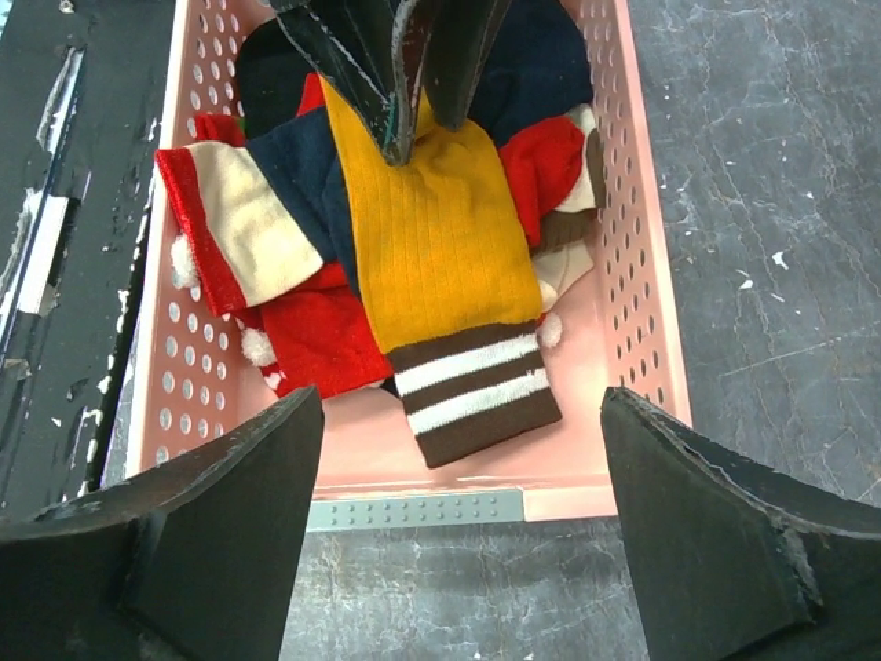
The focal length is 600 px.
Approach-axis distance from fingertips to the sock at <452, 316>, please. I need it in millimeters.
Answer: 98 mm.
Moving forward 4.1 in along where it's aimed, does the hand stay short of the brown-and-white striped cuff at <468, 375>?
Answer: Nope.
